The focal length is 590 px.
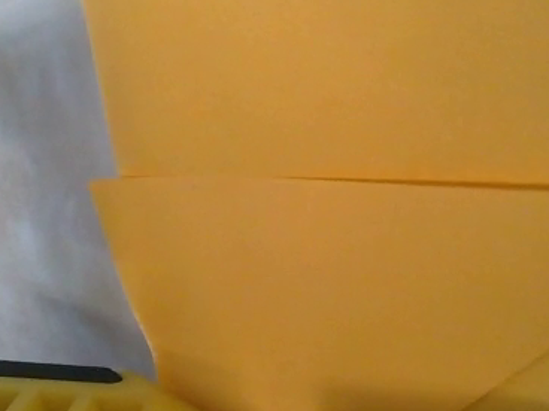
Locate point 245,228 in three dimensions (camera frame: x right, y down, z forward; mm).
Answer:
(-4, 4, 90)

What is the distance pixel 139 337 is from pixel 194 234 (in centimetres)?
4.1

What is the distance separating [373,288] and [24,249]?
0.12m

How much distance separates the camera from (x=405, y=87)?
6.4 cm

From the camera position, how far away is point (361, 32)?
6.7 cm

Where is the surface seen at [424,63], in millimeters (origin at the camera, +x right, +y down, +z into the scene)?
(16, -15, 62)

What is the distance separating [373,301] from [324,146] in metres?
0.02

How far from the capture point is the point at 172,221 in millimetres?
104

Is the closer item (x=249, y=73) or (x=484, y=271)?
(x=484, y=271)

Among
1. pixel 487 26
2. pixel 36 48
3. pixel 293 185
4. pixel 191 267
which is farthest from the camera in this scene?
pixel 36 48

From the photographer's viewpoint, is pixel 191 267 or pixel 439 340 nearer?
pixel 439 340

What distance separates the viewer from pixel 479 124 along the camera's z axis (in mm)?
59

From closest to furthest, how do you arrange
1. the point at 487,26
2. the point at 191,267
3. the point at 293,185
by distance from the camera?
1. the point at 487,26
2. the point at 293,185
3. the point at 191,267

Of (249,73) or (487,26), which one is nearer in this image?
(487,26)

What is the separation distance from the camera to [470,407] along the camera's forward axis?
67mm

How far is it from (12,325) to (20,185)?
6.1 cm

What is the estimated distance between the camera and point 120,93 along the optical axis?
0.11 metres

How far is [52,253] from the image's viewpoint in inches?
6.04

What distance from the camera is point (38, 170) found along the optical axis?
0.15 meters

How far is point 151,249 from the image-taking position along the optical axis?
112 millimetres

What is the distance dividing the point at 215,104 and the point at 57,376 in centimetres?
6.8

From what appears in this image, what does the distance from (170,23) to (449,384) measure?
0.218 ft

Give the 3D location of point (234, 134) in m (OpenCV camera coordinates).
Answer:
(-0.006, -0.010, 0.087)
